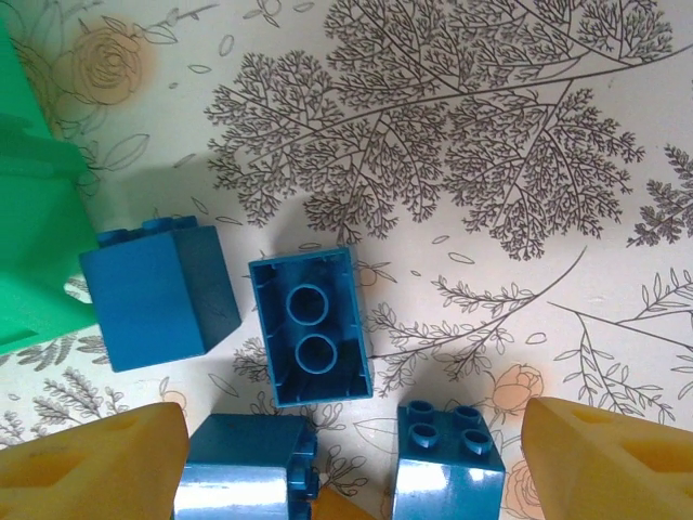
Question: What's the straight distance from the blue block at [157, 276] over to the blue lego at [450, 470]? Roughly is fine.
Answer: 4 inches

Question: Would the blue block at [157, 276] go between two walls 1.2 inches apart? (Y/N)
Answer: N

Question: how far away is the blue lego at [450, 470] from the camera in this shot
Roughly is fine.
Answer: 5 inches

